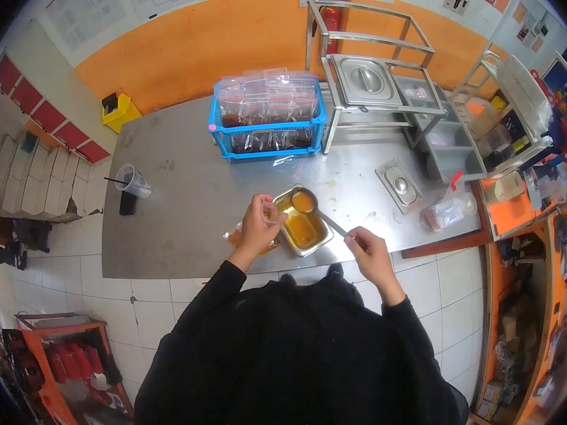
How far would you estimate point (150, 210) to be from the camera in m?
0.657

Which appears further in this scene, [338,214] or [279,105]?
[338,214]

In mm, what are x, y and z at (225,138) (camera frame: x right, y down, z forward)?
(-185, -234, 649)

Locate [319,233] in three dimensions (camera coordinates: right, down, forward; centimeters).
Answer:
(10.3, 6.1, 61.9)

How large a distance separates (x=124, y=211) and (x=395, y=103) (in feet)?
3.082

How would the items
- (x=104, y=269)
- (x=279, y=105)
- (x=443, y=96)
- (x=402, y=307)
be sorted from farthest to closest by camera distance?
(x=443, y=96) → (x=104, y=269) → (x=279, y=105) → (x=402, y=307)

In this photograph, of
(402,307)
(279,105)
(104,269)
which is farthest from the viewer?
(104,269)

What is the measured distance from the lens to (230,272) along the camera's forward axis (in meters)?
0.426

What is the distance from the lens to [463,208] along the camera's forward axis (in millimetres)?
550

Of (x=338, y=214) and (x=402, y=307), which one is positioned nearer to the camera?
(x=402, y=307)

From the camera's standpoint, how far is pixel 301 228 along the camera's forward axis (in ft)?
2.044

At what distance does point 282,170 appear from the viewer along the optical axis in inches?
26.75

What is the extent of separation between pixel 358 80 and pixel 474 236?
85.2 centimetres

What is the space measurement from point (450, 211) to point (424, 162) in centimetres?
23.1

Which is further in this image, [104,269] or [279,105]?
[104,269]

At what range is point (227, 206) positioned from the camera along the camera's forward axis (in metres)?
0.657

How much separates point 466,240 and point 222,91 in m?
1.174

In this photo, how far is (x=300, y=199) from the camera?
0.405 metres

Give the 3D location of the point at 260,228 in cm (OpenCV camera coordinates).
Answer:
(-4.5, 3.1, 43.4)

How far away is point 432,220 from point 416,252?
68.5 centimetres

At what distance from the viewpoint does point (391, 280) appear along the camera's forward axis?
0.334 metres

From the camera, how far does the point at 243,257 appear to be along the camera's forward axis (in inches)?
16.97

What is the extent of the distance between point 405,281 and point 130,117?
8.901 feet
